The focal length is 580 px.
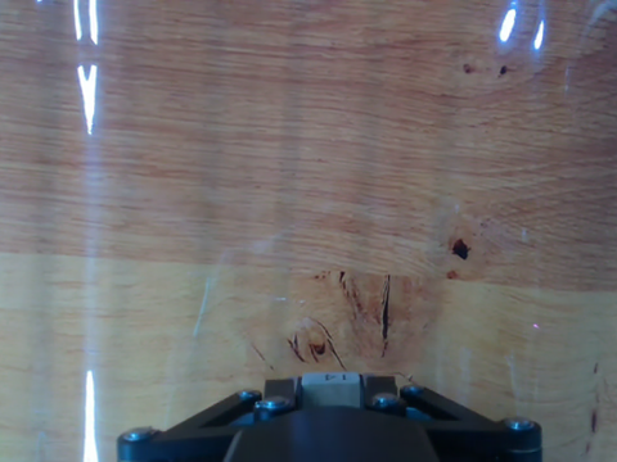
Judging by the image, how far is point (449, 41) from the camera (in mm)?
283

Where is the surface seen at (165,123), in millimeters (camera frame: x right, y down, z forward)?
(-71, -53, 292)

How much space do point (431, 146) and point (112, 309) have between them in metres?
0.180

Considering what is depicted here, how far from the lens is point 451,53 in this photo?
283 millimetres

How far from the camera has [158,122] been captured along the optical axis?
292mm

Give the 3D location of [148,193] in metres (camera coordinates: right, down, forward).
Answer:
(-0.080, -0.019, 0.295)

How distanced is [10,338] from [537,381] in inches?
10.56

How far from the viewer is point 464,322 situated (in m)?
0.293

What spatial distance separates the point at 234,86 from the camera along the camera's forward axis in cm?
28.9

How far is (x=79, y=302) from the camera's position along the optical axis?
0.300 metres

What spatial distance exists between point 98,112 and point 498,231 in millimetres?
207

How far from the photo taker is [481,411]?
0.971 feet

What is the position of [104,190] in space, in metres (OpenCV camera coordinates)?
(-0.101, -0.020, 0.296)

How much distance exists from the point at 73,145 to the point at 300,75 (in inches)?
4.61

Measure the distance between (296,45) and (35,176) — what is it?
5.68 inches

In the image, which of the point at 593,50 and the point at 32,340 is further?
the point at 32,340

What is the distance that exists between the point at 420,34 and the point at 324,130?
67mm

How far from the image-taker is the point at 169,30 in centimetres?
28.8

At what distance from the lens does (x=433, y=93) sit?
0.285 meters
